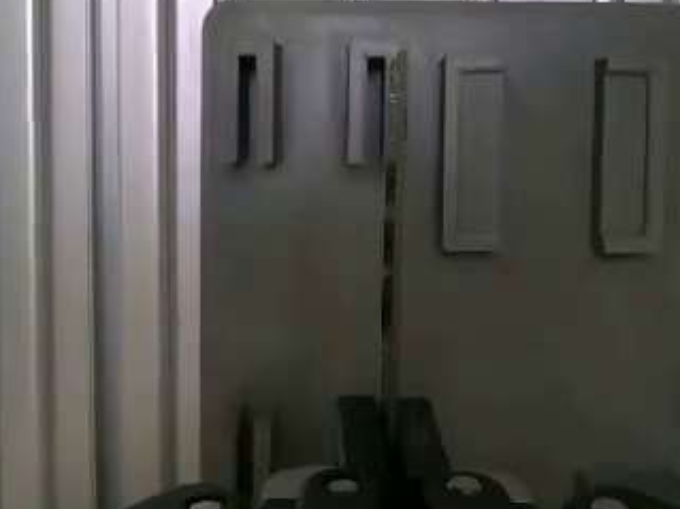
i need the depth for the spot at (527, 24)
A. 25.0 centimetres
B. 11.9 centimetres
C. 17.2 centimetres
A
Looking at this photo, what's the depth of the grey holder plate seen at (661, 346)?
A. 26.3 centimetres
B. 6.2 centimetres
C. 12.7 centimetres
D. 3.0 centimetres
A
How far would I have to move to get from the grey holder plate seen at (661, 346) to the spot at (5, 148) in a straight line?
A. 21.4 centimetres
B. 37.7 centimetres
A
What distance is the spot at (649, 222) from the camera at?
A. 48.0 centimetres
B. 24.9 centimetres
B
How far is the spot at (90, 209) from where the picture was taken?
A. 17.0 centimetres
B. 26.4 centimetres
B
